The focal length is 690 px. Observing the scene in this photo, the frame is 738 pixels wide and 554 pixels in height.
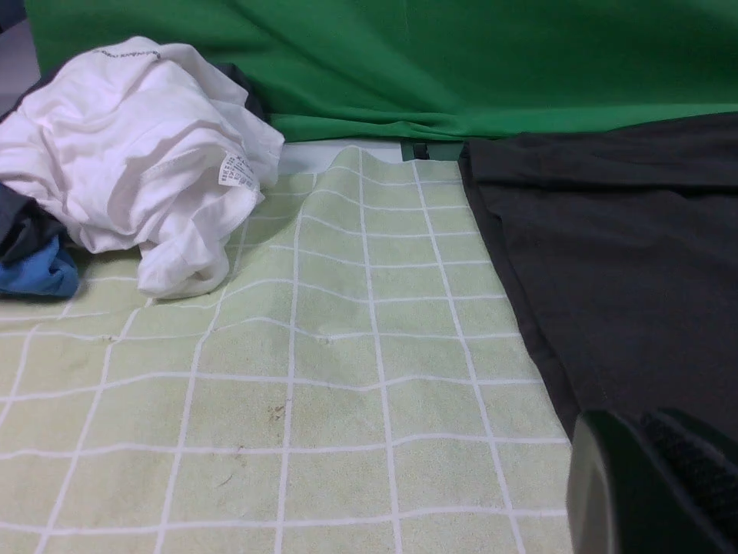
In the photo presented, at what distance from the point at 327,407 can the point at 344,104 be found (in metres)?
0.364

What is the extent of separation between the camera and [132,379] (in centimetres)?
35.9

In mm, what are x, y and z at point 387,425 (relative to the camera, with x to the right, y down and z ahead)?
(9, 71, 330)

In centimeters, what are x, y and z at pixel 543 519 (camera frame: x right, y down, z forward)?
(7.2, 10.0, 28.6)

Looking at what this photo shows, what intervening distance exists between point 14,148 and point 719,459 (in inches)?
17.96

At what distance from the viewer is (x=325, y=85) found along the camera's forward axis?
0.621m

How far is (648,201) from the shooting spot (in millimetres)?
506

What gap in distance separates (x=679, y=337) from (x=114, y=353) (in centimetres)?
30.7

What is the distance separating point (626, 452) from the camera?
99mm

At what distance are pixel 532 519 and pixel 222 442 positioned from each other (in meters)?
0.142

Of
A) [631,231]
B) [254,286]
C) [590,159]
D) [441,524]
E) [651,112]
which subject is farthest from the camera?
[651,112]

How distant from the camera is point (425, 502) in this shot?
0.293 metres

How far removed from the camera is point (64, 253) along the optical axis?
0.435m

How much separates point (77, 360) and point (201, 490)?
0.401 ft

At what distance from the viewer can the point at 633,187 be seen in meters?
0.518

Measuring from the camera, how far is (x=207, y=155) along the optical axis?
17.60 inches

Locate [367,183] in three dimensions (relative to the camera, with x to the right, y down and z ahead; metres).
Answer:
(-0.001, -0.074, 0.551)

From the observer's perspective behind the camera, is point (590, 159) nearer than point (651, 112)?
Yes

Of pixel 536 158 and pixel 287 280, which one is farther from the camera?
pixel 536 158

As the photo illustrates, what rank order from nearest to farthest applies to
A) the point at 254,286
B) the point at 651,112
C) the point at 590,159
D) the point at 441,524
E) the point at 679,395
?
the point at 441,524 → the point at 679,395 → the point at 254,286 → the point at 590,159 → the point at 651,112

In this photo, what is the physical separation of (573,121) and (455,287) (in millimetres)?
275

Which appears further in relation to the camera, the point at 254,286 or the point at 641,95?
the point at 641,95

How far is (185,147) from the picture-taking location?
440mm
